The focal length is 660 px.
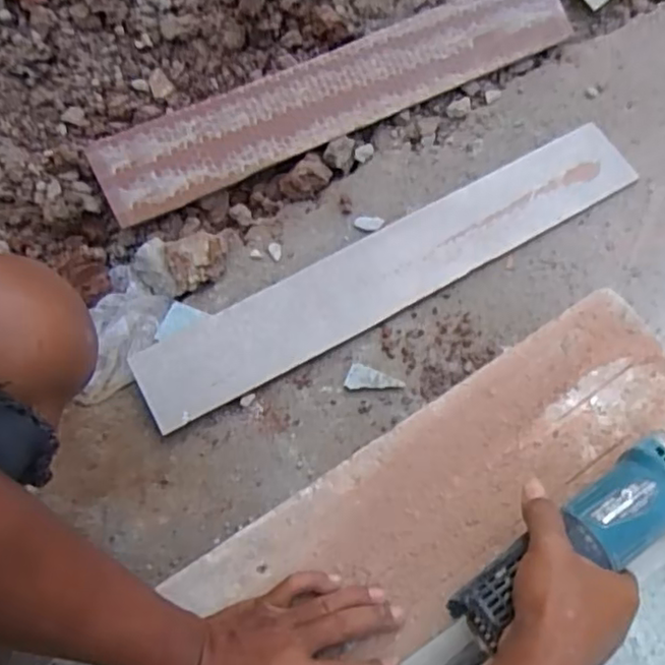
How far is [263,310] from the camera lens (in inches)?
28.12

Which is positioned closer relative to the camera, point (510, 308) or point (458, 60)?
point (510, 308)

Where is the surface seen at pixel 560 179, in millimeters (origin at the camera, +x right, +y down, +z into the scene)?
(264, -176, 759)

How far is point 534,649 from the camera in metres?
0.366

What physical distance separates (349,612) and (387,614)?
3.0 cm

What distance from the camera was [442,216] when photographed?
74.6cm

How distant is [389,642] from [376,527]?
0.280 feet

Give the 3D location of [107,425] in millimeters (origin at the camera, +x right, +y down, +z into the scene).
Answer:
(-234, 98, 702)

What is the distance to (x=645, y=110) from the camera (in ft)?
2.637

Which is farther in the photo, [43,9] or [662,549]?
[43,9]

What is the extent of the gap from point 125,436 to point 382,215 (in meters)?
0.375

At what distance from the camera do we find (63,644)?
1.302 feet

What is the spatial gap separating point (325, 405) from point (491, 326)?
0.197 meters

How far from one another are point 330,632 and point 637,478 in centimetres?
24.5

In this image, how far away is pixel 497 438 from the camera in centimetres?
55.2

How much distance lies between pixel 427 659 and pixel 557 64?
0.717 meters

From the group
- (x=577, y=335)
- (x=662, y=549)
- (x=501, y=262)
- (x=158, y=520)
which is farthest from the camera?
(x=501, y=262)

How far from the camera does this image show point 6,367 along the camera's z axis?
37.3 centimetres

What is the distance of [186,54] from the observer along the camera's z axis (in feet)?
2.596

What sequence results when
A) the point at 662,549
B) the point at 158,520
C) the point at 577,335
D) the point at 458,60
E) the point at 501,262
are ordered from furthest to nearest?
the point at 458,60, the point at 501,262, the point at 158,520, the point at 577,335, the point at 662,549

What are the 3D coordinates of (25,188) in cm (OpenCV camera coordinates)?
(-33.3, -15.6, 74.4)

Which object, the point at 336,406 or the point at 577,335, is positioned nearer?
the point at 577,335

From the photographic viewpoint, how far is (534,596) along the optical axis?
0.392 meters
